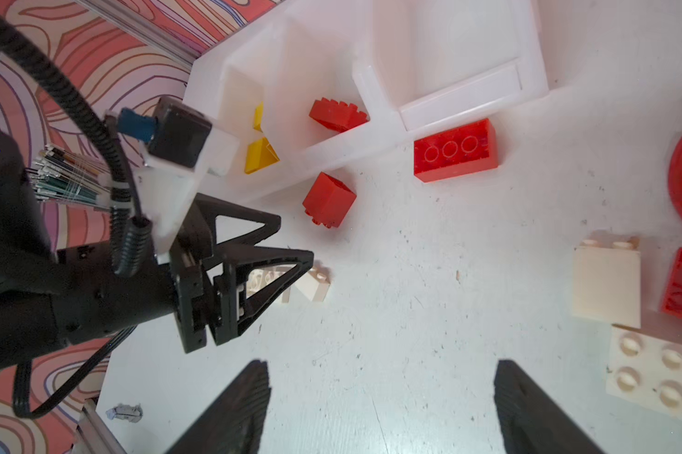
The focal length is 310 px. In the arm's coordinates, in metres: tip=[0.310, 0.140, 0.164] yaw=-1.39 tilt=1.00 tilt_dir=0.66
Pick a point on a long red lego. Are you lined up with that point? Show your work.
Long red lego: at (457, 151)
Spot straight below the gripper: (504, 351)
Gap right in the picture ~ -0.009 m
Gap up in the picture ~ 0.136 m
Picture right, in the arm's axes = (cos(yaw), sin(yaw)) = (cos(-1.39), sin(-1.39)) = (0.180, -0.984)
Picture up, in the arm's axes = (-sin(yaw), cos(yaw)) = (0.984, 0.180)
Move = gap right * picture right + gap up * picture up = -0.009 * (0.180, -0.984) + 0.136 * (0.984, 0.180) = (0.132, 0.033) m
New position = tip + move = (0.310, 0.140) + (0.132, 0.033) = (0.442, 0.173) m
Length of the move = sqrt(0.132**2 + 0.033**2) = 0.136 m
Lined up (within 0.02 m)? 0.136 >= 0.02, so no
